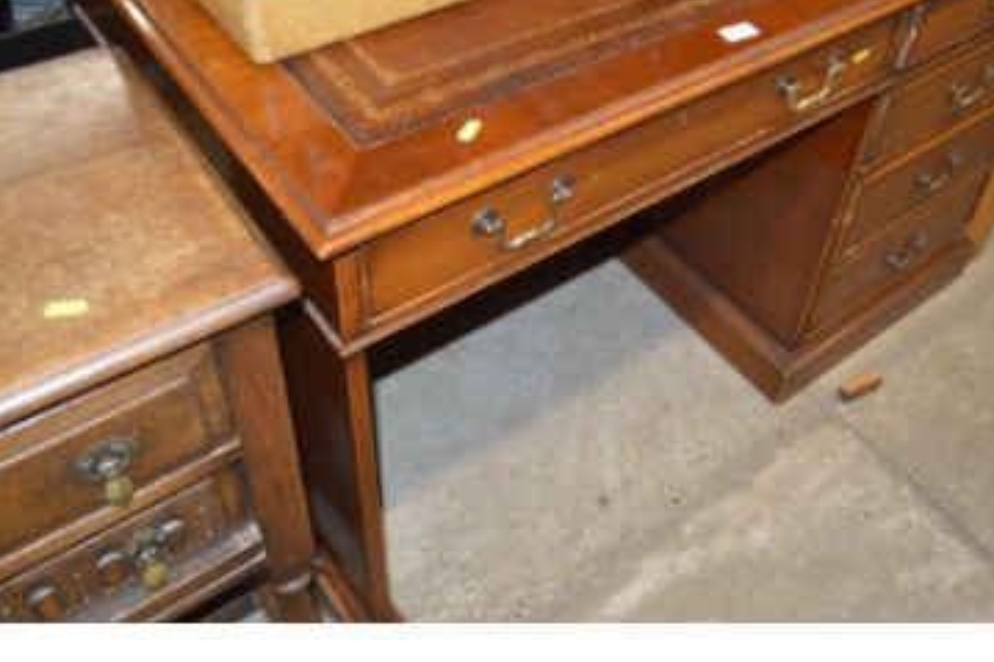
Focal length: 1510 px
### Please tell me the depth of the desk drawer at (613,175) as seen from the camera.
Approximately 5.3 ft

